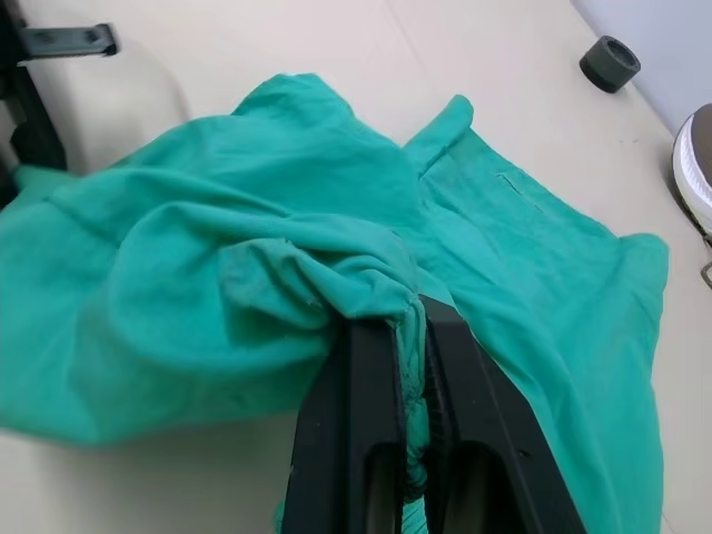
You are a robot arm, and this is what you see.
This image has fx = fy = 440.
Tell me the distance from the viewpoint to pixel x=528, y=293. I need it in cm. 28.4 centimetres.
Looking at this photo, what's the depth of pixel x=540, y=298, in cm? 28.6 centimetres.
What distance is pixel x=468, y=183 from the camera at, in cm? 32.3 centimetres.
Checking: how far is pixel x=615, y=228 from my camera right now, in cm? 40.2 centimetres.
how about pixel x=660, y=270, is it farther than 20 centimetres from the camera Yes.
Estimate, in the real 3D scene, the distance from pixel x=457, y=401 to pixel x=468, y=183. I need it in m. 0.281 metres.
